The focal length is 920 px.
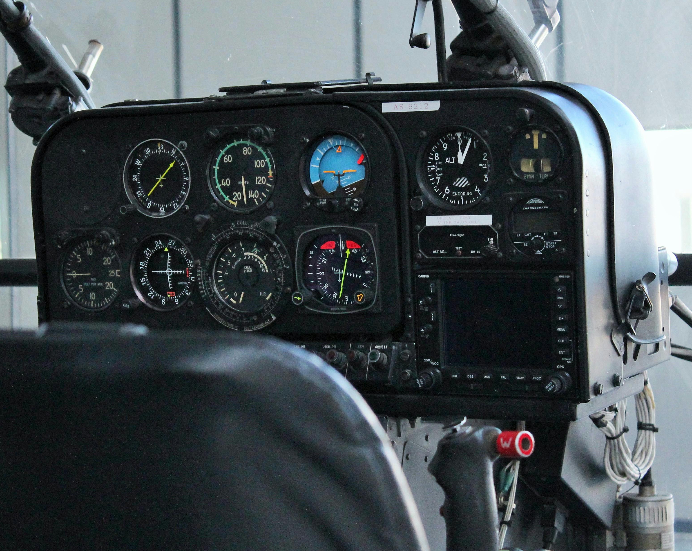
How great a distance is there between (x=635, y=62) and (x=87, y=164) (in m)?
1.56

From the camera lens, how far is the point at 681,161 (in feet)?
8.67

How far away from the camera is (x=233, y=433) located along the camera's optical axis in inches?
24.4

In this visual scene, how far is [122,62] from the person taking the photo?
3.33 meters

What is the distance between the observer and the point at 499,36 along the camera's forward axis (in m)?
2.14

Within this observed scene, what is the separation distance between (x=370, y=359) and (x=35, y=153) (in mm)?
955

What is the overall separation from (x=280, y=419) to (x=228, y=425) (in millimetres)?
35

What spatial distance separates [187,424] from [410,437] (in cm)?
139

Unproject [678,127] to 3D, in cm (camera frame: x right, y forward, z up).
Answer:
(95, 264, 42)

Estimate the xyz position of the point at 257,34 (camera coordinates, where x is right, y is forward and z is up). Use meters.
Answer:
(-0.30, 3.14, 0.82)

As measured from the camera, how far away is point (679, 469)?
2702mm

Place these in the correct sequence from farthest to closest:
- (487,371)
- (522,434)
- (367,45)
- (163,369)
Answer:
1. (367,45)
2. (487,371)
3. (522,434)
4. (163,369)

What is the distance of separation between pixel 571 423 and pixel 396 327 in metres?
0.46

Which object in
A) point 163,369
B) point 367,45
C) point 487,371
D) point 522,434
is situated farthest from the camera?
point 367,45

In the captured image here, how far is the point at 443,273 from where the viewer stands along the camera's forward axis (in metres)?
1.91

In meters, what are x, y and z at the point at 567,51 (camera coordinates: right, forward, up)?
(0.65, 2.72, 0.66)

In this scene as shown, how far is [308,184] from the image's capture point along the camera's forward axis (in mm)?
2021

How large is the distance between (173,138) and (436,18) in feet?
2.19

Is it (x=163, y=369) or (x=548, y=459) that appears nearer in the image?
(x=163, y=369)

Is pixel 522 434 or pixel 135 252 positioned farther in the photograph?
pixel 135 252

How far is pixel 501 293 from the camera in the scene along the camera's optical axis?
1868mm

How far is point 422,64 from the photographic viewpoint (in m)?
2.90
